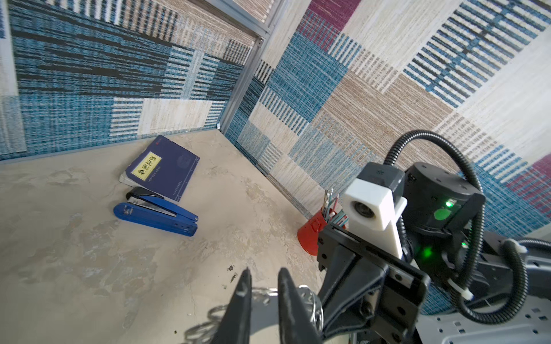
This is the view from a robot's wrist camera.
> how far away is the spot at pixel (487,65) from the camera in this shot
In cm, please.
45 cm
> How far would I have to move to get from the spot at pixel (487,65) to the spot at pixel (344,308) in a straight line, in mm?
636 mm
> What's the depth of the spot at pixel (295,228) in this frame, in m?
0.64 m
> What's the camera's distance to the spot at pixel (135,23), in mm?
384 mm
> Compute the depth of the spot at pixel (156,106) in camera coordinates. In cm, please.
55 cm
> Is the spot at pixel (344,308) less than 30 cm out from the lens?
Yes
